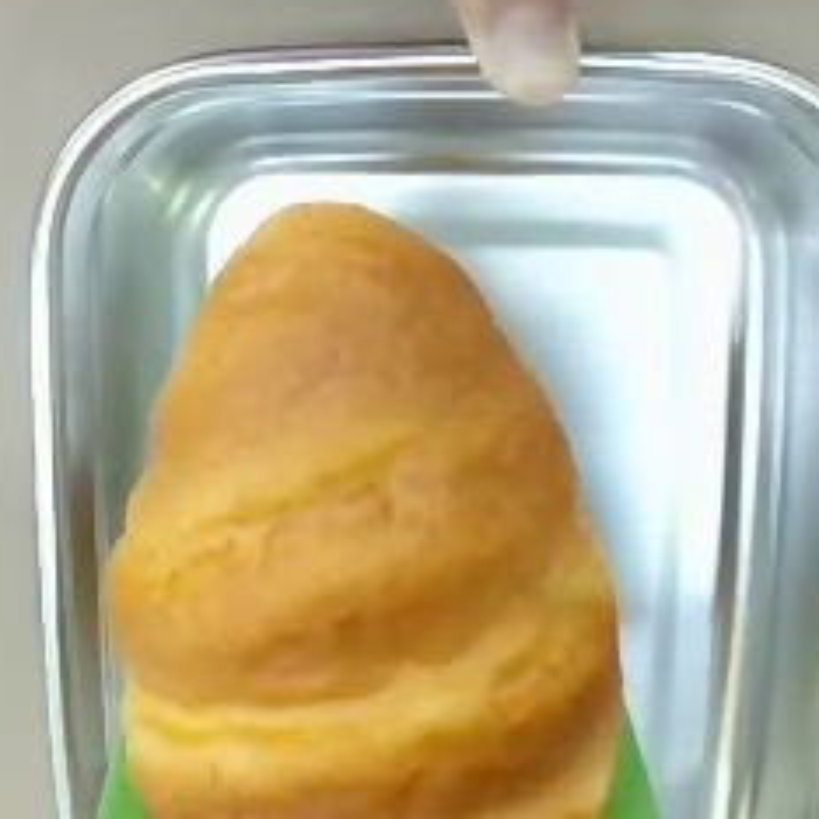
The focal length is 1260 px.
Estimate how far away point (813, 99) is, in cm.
16.1
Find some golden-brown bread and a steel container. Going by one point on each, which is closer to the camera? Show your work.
Golden-brown bread: pixel (365, 684), depth ≈ 10.5 cm
Steel container: pixel (782, 575), depth ≈ 21.0 cm
Comparison: 10.5 < 21.0
Closer: golden-brown bread
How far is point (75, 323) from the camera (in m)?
0.19
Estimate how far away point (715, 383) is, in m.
0.22
